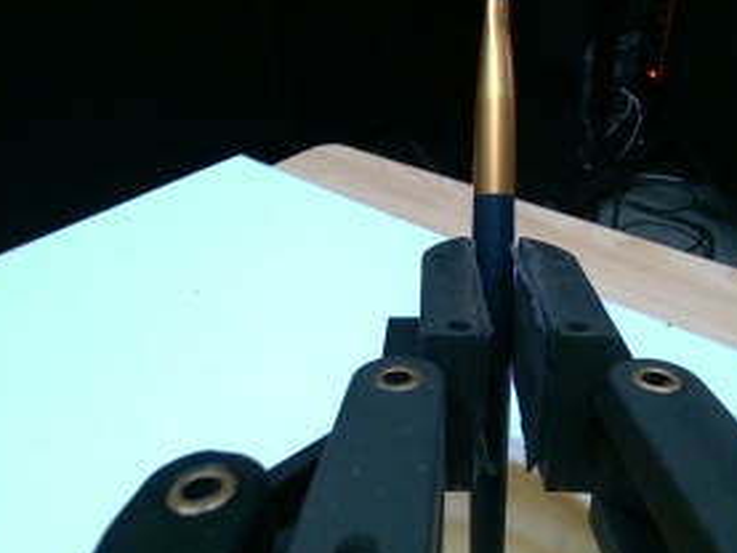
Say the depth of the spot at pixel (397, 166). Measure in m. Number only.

0.533

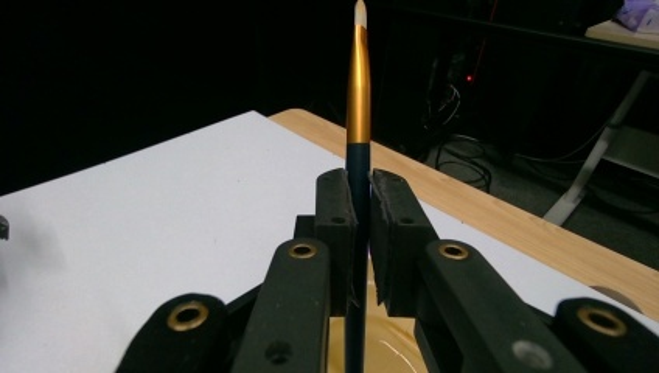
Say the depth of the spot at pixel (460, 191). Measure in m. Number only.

0.459

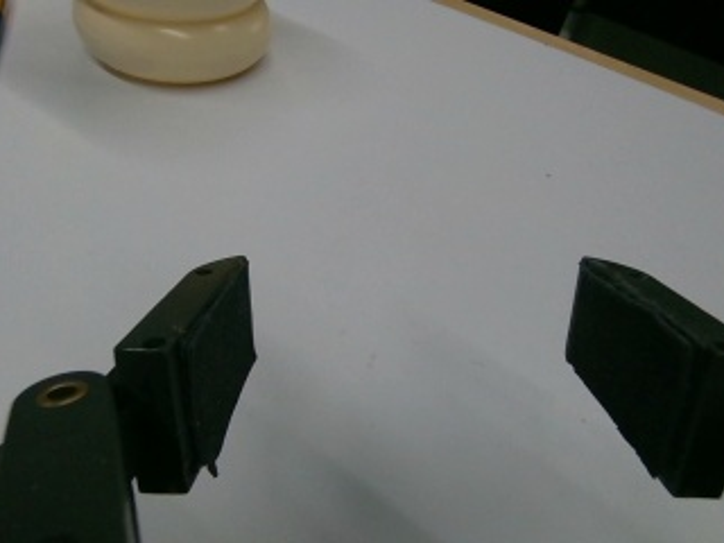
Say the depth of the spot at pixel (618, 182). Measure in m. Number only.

0.264

